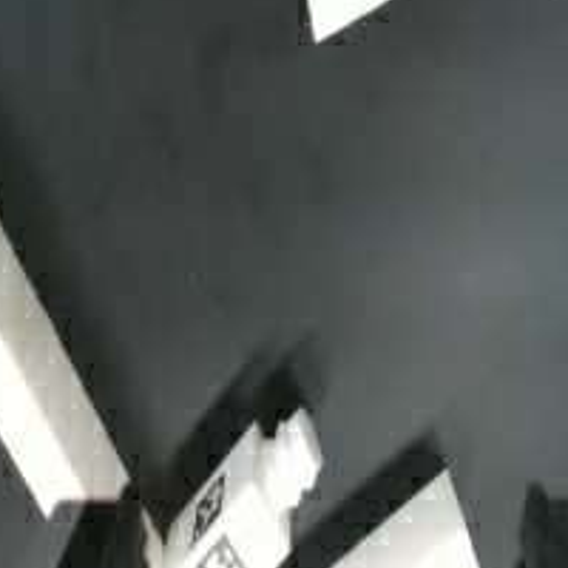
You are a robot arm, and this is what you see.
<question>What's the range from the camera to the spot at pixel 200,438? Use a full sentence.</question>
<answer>The photo places the spot at pixel 200,438 at a depth of 9.6 inches.</answer>
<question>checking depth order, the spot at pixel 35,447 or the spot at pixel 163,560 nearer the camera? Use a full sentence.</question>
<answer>Comparing the spot at pixel 35,447 with the spot at pixel 163,560, the nearer to the camera is the spot at pixel 35,447.</answer>
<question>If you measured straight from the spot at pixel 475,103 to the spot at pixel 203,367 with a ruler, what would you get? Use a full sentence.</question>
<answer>From the spot at pixel 475,103 to the spot at pixel 203,367 it is 6.0 inches.</answer>
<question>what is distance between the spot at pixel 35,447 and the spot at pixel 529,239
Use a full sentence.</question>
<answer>Measured point to point, the spot at pixel 35,447 and the spot at pixel 529,239 are 9.5 inches apart.</answer>
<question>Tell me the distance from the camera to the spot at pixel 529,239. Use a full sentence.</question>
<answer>In camera coordinates, the spot at pixel 529,239 has a depth of 8.7 inches.</answer>
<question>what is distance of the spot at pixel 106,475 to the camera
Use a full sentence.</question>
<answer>Along the camera's viewing axis, the spot at pixel 106,475 is 8.9 inches out.</answer>
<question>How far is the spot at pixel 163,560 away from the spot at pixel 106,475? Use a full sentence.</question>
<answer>The direct distance between the spot at pixel 163,560 and the spot at pixel 106,475 works out to 1.6 inches.</answer>
